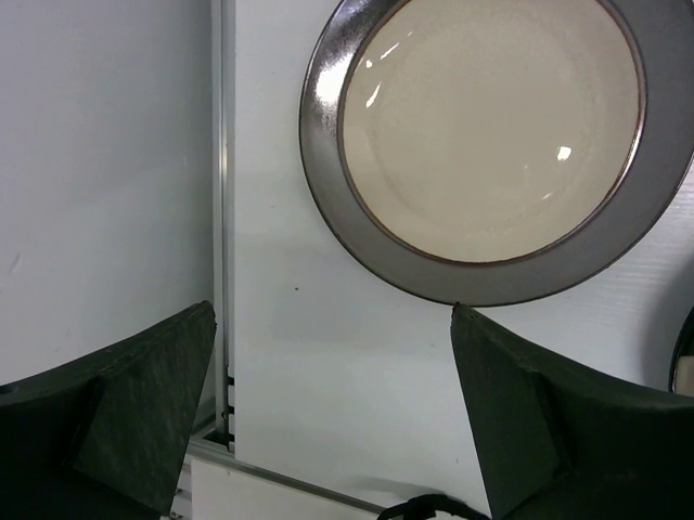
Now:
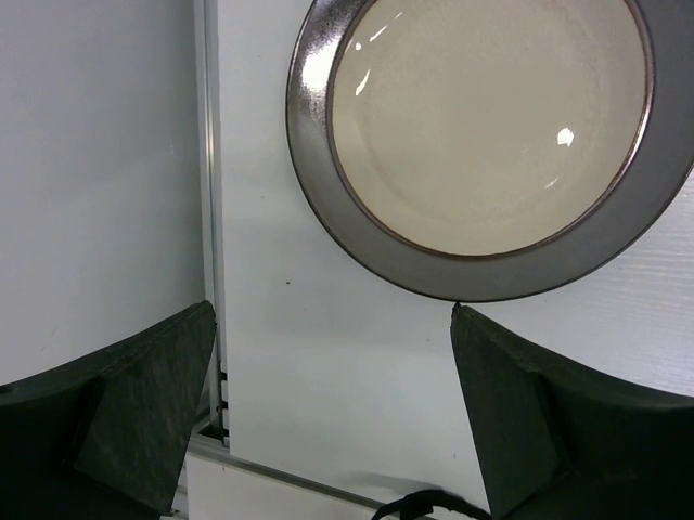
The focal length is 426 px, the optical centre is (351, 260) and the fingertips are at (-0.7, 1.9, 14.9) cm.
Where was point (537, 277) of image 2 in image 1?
[538, 283]
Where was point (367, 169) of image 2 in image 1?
[376, 179]
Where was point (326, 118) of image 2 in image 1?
[338, 131]
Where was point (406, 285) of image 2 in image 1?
[411, 290]
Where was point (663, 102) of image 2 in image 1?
[655, 118]
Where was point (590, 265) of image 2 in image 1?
[589, 271]
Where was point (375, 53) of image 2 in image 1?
[385, 71]
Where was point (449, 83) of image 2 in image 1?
[454, 100]
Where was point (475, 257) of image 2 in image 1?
[478, 263]
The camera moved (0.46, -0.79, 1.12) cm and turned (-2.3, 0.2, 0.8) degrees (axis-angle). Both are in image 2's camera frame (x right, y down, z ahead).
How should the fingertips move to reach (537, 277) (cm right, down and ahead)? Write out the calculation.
Same point in image 1: (538, 283)
Lens distortion: small
Corrected for the turn = (538, 283) rotated by (2.3, -0.2, -0.8) degrees = (536, 263)
Shift in y = 263 − 277 = -14 px
Pixels from centre = 263 − 260 = 3 px
Depth = (focal length × move down − pixels from centre × move ahead) ÷ shift = (426 × (-0.79) − 3 × 1.12) ÷ (-14) = (-336.54 − 3.36) ÷ (-14) = -339.9 ÷ (-14) = 24.3 cm
Right of the camera = (x − centre x) × depth ÷ focal length = (537 − 351) × 24.3 ÷ 426 = 10.6 cm
Down from the camera = (y − centre y) × depth ÷ focal length = (277 − 260) × 24.3 ÷ 426 = 1.0 cm
Offset = (right, down, depth) − fingertips = (10.6, 1.0, 24.3) − (-0.7, 1.9, 14.9) = (11.3, -0.9, 9.4) cm
Would the fingertips close on that exact spot? no
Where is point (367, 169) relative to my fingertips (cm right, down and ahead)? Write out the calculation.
Same point in image 1: (376, 179)
Lens distortion: small
Corrected for the turn = (376, 179) rotated by (2.3, -0.2, -0.8) degrees = (373, 161)
Shift in y = 161 − 169 = -8 px, too small to triangulate
Estimated depth ≈ 28.5 cm
Right of the camera = (x − centre x) × depth ÷ focal length = (367 − 351) × 28.5 ÷ 426 = 1.1 cm
Down from the camera = (y − centre y) × depth ÷ focal length = (169 − 260) × 28.5 ÷ 426 = -6.1 cm
Offset = (right, down, depth) − fingertips = (1.1, -6.1, 28.5) − (-0.7, 1.9, 14.9) = (1.8, -8.0, 13.6) cm
Would the fingertips close on that exact spot? no
